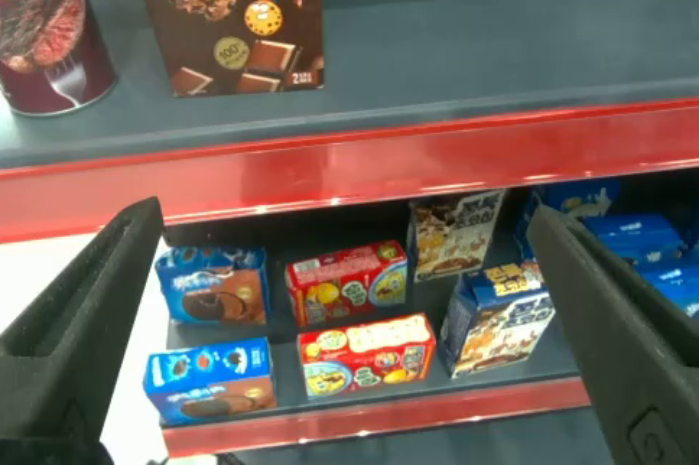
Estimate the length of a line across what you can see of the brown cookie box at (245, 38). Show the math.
Real span ≈ 8.7 cm
Edge pixels: (156, 38), (322, 38)
Span in the image = 322 - 156 = 166 px
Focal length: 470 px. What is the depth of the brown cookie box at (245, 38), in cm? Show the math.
Distance = focal length × real span / span in the image = 470 × 8.7 / 166 = 24.6 cm
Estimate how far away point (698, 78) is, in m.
0.261
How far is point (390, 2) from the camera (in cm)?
33.6
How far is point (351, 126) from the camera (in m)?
0.253
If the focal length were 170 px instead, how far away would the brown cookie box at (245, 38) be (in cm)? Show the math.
Distance = focal length × real span / span in the image = 170 × 8.7 / 166 = 8.9 cm
